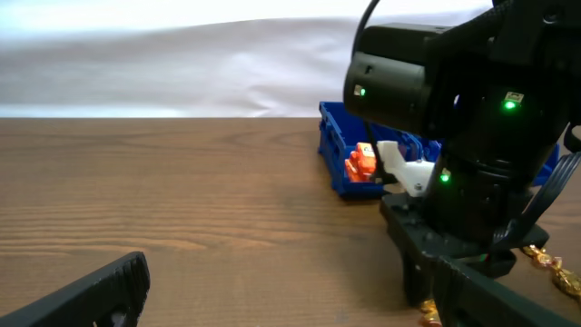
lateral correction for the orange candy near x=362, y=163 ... Right
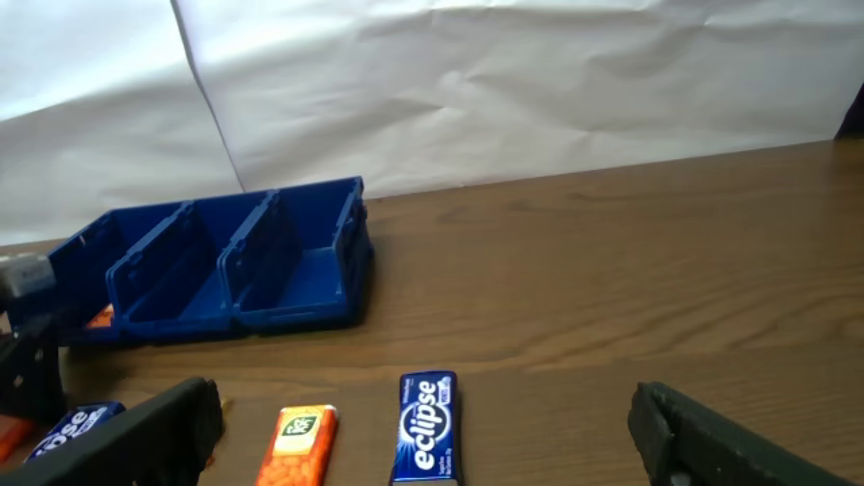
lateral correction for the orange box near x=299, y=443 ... Left
